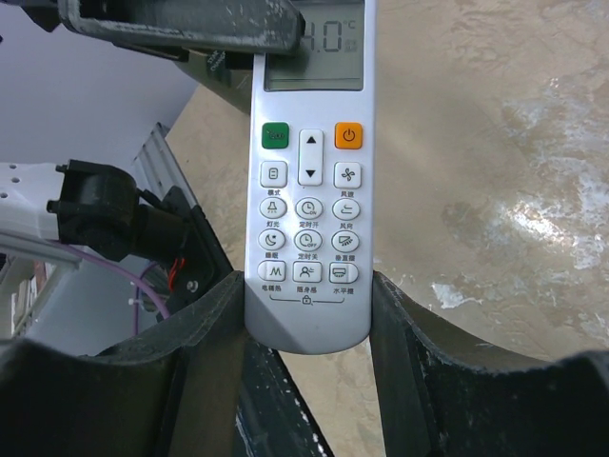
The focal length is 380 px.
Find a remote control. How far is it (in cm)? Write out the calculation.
Position in the image: (311, 147)
Edges: (249, 175), (373, 177)
Apparent size = sqrt((373 - 249)**2 + (177 - 175)**2) = 124 px
Physical size ~ 4.4 cm
Distance from the camera = focal length * physical size / apparent size = 380 * 4.4 / 124 = 13.5 cm
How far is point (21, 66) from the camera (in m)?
0.53
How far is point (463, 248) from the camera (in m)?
0.25
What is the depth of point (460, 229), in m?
0.26
